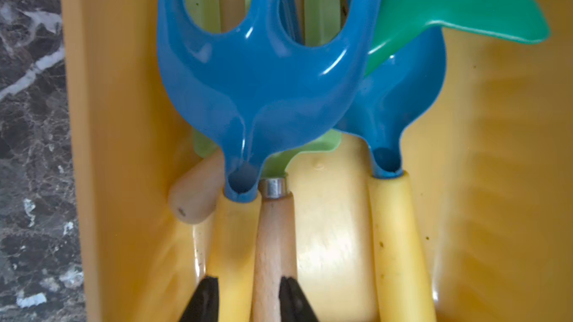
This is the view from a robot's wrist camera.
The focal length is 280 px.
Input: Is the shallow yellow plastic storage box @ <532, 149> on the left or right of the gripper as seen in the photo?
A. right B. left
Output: A. right
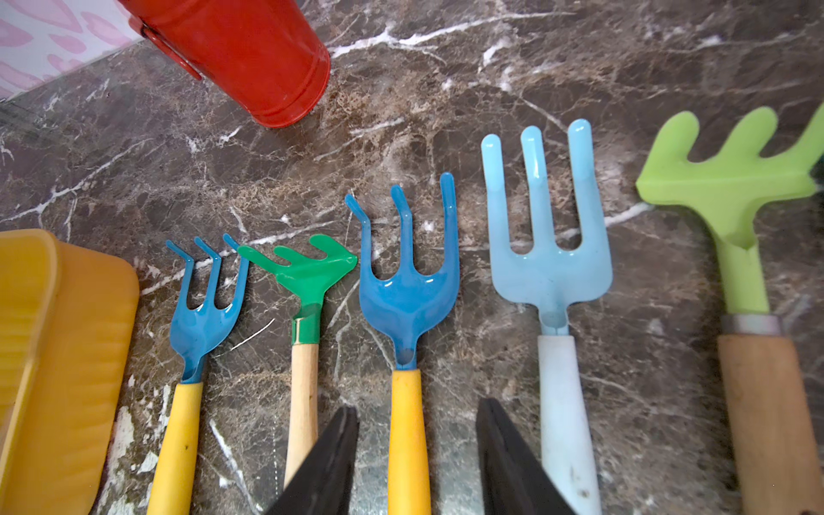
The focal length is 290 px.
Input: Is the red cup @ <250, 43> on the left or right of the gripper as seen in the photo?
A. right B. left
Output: B. left
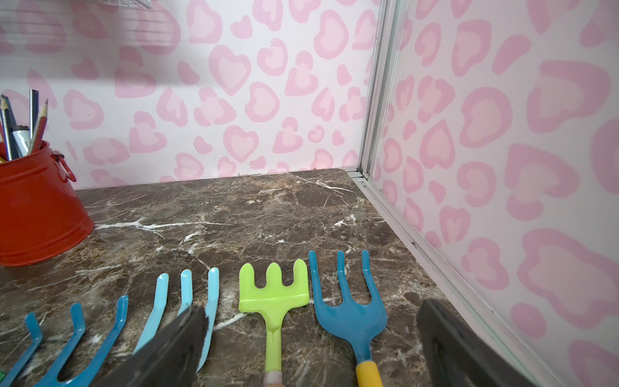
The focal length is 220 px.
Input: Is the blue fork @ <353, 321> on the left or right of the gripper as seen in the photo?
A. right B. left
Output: A. right
